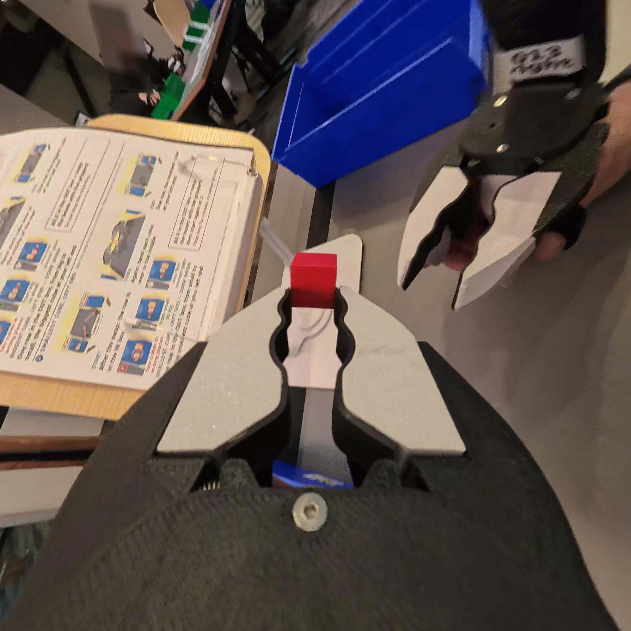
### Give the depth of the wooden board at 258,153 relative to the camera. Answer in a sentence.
Along the camera's viewing axis, the wooden board at 258,153 is 13.5 inches out.

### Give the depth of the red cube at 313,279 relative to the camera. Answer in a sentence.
Along the camera's viewing axis, the red cube at 313,279 is 4.9 inches out.

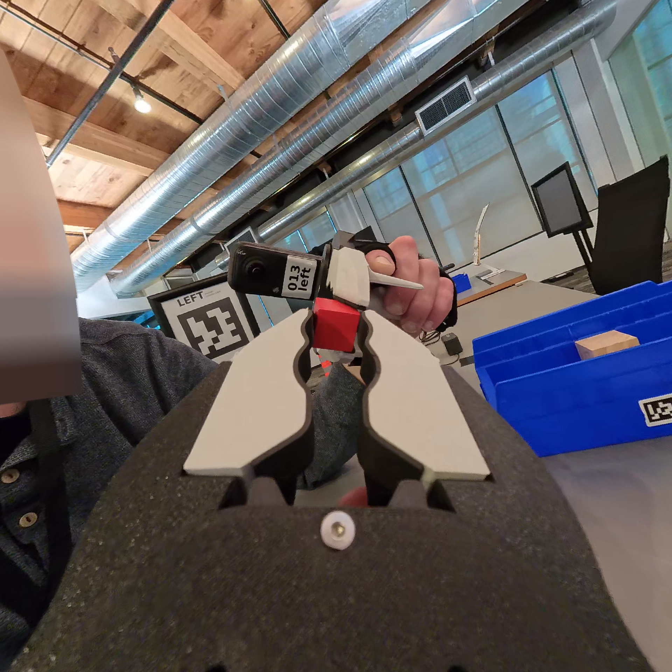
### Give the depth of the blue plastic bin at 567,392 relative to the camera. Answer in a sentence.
Along the camera's viewing axis, the blue plastic bin at 567,392 is 11.3 inches out.

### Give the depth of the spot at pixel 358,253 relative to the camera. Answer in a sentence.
Along the camera's viewing axis, the spot at pixel 358,253 is 6.7 inches out.

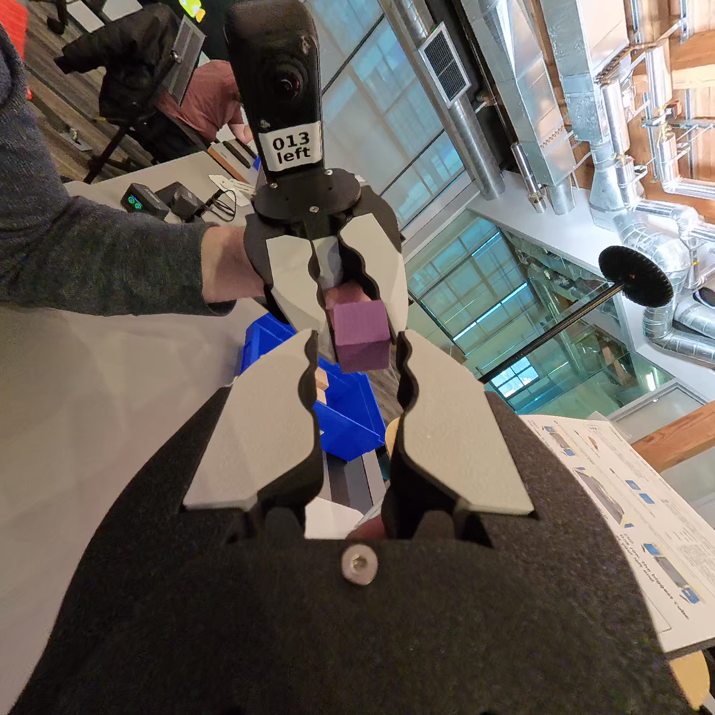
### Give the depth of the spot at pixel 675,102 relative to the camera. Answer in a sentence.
Along the camera's viewing axis, the spot at pixel 675,102 is 84.0 inches out.

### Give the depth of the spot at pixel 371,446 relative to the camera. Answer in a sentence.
Along the camera's viewing axis, the spot at pixel 371,446 is 23.0 inches out.

